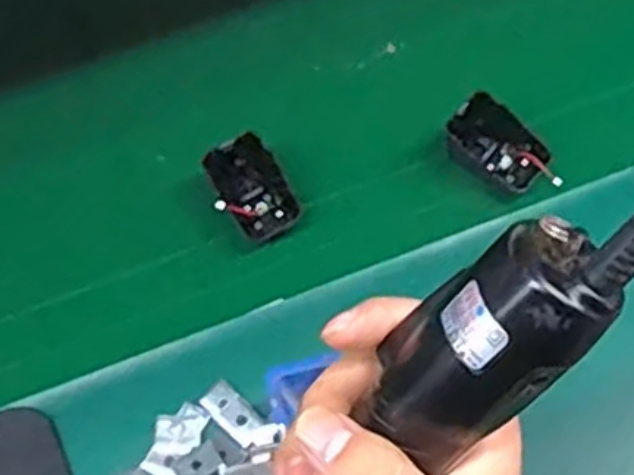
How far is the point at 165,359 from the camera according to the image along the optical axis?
1.880 ft

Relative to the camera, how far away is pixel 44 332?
60.0cm

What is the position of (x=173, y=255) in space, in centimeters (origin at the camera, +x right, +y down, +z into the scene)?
(-9.5, 1.4, 61.3)

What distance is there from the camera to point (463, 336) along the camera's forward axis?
0.799 feet

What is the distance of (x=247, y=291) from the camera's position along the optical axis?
595 millimetres

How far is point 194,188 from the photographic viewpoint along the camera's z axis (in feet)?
2.07

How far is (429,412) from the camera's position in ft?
0.86

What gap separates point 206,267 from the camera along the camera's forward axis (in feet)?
1.98

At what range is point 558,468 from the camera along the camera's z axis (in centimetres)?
51.7

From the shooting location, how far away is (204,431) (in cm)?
54.3
